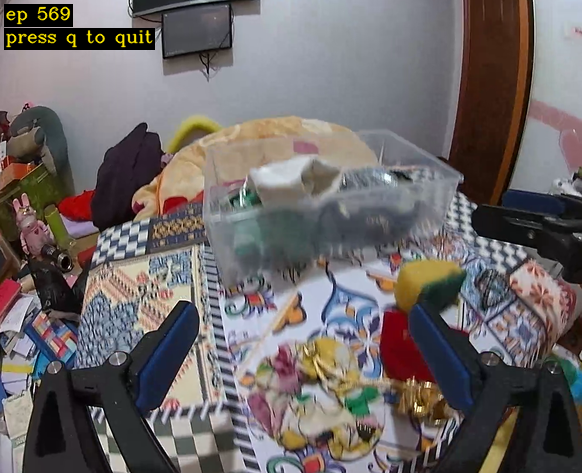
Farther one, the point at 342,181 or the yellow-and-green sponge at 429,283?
The point at 342,181
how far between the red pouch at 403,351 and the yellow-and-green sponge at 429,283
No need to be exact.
5 cm
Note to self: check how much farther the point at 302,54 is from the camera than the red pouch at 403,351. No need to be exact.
120 cm
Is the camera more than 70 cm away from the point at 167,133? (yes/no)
Yes
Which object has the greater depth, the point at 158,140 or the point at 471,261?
The point at 158,140
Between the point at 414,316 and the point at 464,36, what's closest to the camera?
The point at 414,316
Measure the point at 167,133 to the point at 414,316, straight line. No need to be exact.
166 cm
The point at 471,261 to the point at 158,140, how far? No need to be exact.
103 cm
